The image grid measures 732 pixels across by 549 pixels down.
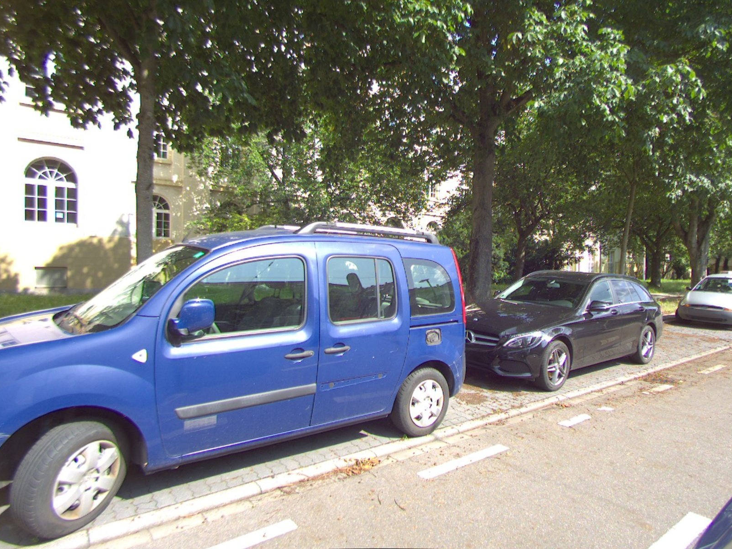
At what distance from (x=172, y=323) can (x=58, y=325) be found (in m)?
0.91

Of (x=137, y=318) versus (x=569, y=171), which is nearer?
(x=137, y=318)

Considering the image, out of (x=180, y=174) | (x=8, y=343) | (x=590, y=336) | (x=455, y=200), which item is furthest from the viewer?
(x=180, y=174)

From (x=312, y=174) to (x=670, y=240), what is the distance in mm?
23341

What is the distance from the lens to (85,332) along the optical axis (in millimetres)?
2874

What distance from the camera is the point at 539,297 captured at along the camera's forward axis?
7908mm

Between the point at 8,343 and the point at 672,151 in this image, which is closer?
the point at 8,343

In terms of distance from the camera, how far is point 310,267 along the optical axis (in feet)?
11.4

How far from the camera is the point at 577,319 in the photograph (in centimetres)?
591

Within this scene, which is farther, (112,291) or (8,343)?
(112,291)

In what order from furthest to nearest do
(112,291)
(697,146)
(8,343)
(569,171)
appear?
(569,171), (697,146), (112,291), (8,343)

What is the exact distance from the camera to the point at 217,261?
10.2 ft

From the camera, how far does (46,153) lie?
16.1 m

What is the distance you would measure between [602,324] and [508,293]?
1.54 m

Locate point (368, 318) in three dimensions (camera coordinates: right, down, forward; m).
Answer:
(0.03, 0.35, 3.72)

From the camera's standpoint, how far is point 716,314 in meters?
11.4

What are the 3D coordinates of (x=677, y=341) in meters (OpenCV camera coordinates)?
(6.61, 1.36, 9.38)

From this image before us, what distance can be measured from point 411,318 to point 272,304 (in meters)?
1.36

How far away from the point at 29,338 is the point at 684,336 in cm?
1174

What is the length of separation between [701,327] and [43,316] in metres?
13.8

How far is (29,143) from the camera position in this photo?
1586 cm

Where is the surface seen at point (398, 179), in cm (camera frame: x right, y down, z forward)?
(129, -360, 1772)

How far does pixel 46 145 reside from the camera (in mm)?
16146
